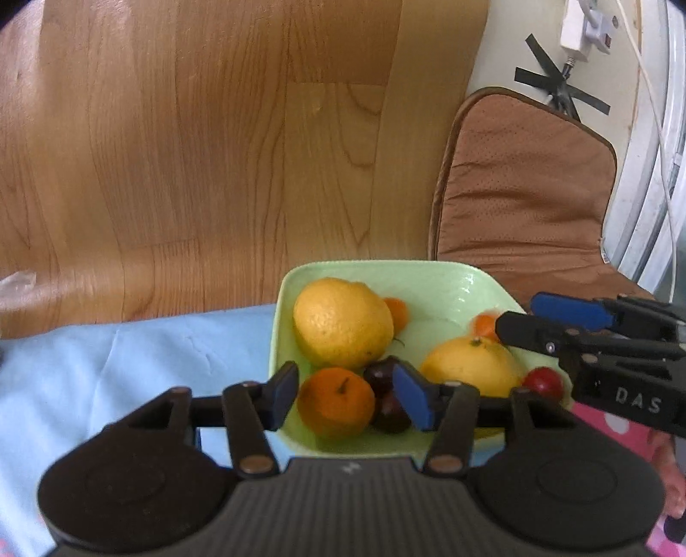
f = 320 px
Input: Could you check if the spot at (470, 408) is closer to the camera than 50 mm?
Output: no
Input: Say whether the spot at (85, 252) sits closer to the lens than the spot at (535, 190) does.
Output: yes
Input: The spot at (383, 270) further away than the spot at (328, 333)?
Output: yes
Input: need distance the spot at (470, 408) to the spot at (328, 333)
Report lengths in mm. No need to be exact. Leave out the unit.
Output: 114
